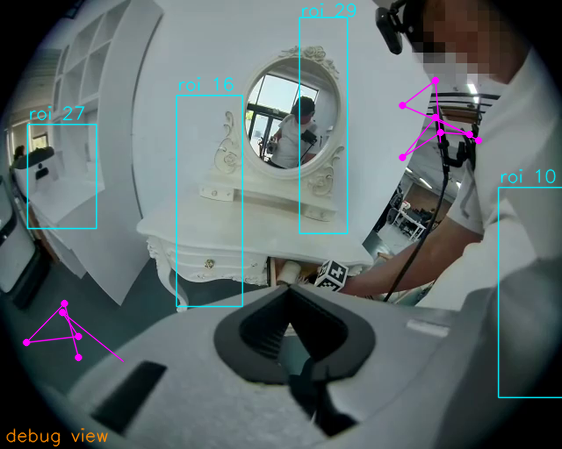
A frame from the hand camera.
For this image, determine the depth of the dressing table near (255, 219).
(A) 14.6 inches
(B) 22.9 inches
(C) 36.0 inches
(B)
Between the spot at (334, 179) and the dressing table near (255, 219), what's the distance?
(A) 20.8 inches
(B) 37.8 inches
(A)
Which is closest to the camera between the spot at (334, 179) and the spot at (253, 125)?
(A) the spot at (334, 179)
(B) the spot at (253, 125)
(B)
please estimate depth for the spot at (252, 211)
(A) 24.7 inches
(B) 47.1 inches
(A)
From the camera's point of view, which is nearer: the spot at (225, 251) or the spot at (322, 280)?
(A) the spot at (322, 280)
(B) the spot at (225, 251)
(A)
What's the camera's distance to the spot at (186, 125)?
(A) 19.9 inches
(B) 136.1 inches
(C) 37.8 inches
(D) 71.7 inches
(A)
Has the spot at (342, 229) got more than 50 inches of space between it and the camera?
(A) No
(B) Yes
(A)
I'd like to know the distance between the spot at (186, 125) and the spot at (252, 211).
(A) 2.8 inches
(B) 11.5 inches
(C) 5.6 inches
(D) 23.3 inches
(D)
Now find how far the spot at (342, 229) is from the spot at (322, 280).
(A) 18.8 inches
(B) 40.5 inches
(A)
